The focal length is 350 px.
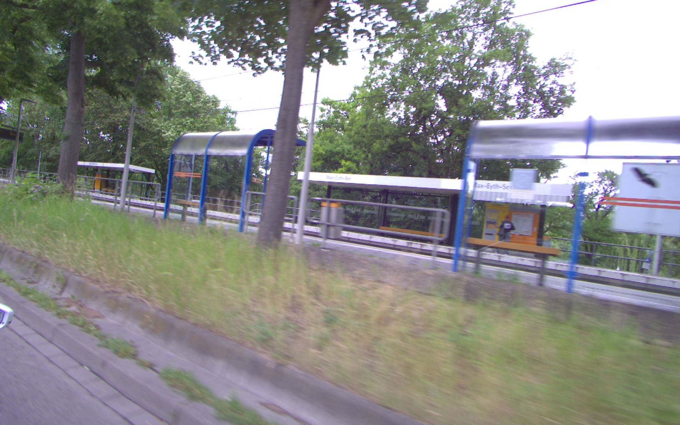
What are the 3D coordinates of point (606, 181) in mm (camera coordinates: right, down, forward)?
(27851, -4128, 36745)

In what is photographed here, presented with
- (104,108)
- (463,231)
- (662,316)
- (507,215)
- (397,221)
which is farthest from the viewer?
(104,108)

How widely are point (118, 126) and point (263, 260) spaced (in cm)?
3693

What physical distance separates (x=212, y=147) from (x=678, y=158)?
8651 millimetres

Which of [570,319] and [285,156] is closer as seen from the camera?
[570,319]

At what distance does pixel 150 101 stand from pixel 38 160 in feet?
163

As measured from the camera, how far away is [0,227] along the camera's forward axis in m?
6.11

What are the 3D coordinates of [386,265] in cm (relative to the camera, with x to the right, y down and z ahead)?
(72, 66, 561)

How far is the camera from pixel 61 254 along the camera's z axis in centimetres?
469

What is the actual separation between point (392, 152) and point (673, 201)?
1861 centimetres

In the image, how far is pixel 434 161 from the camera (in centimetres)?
2278

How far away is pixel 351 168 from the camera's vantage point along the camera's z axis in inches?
954

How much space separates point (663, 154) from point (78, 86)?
41.4ft

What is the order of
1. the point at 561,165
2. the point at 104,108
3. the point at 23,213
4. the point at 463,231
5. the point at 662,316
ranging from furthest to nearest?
the point at 104,108 > the point at 561,165 > the point at 23,213 > the point at 463,231 > the point at 662,316

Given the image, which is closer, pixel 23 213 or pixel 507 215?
pixel 23 213

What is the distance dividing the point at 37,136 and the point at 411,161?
51552mm

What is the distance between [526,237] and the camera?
14.2 meters

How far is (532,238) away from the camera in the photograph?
553 inches

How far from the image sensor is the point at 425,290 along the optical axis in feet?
17.2

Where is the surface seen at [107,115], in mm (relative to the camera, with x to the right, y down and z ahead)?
(-21657, -9436, 32301)

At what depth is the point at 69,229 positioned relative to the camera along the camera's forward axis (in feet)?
17.2

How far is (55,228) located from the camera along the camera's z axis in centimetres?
521

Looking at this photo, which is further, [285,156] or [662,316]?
[285,156]
